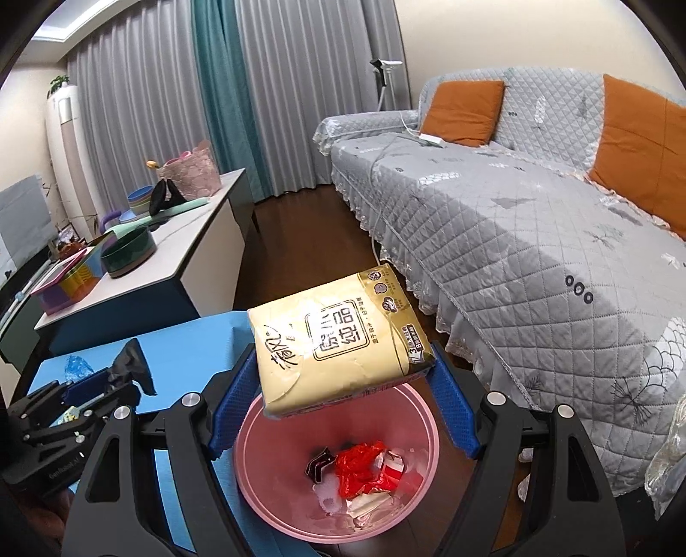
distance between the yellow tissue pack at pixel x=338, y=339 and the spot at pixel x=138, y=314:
49.1 cm
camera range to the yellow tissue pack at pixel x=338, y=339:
10.3 cm
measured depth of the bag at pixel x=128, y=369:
13.9 cm
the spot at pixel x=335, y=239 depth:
131.7 cm
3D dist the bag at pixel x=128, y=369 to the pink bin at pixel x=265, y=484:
25.7 cm
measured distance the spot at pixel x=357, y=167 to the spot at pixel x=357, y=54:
155.0 cm
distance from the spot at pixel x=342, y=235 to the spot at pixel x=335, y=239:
4.6 cm
